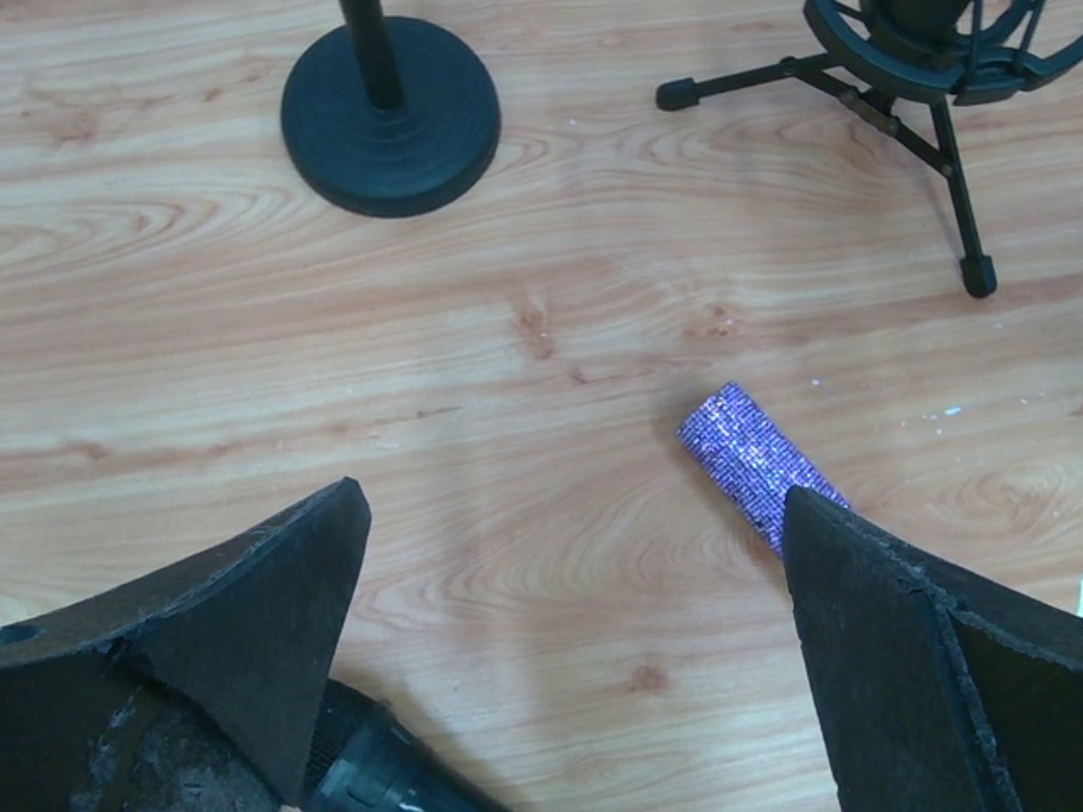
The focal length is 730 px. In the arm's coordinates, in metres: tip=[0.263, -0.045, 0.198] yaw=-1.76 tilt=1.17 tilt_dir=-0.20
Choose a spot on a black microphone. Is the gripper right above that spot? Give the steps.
Black microphone: at (376, 770)
Going straight down, the gripper lands at: (557, 565)
Gap right in the picture: about -0.066 m
Gap up in the picture: about -0.079 m
Picture right, in the arm's axes = (cos(yaw), sin(yaw)) = (cos(-1.76), sin(-1.76)) = (-0.188, -0.982)
Picture up, in the arm's axes = (-sin(yaw), cos(yaw)) = (0.982, -0.188)
Move = gap right * picture right + gap up * picture up = -0.066 * (-0.188, -0.982) + (-0.079) * (0.982, -0.188) = (-0.065, 0.080) m
New position = tip + move = (0.263, -0.045) + (-0.065, 0.080) = (0.198, 0.035) m
Length of the move = sqrt((-0.065)^2 + 0.080^2) = 0.103 m
Lined up (within 0.02 m)? 0.103 >= 0.02, so no
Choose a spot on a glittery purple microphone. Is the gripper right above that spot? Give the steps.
Glittery purple microphone: at (730, 435)
Going straight down, the gripper lands at: (557, 565)
Gap right in the picture: about 0.073 m
Gap up in the picture: about 0.054 m
Picture right, in the arm's axes = (cos(yaw), sin(yaw)) = (cos(-1.76), sin(-1.76)) = (-0.188, -0.982)
Picture up, in the arm's axes = (-sin(yaw), cos(yaw)) = (0.982, -0.188)
Move = gap right * picture right + gap up * picture up = 0.073 * (-0.188, -0.982) + 0.054 * (0.982, -0.188) = (0.039, -0.082) m
New position = tip + move = (0.263, -0.045) + (0.039, -0.082) = (0.302, -0.127) m
Length of the move = sqrt(0.039^2 + (-0.082)^2) = 0.091 m
Lined up (within 0.02 m)? 0.091 >= 0.02, so no
